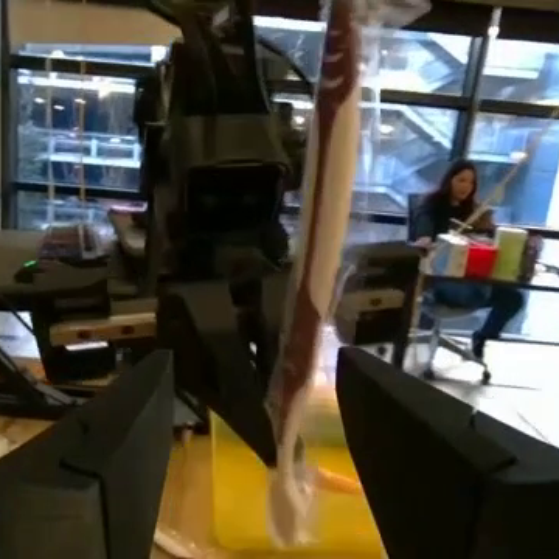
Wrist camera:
> Is 30 inches more than the distance from the fingertips to the yellow bin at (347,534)?
Yes.
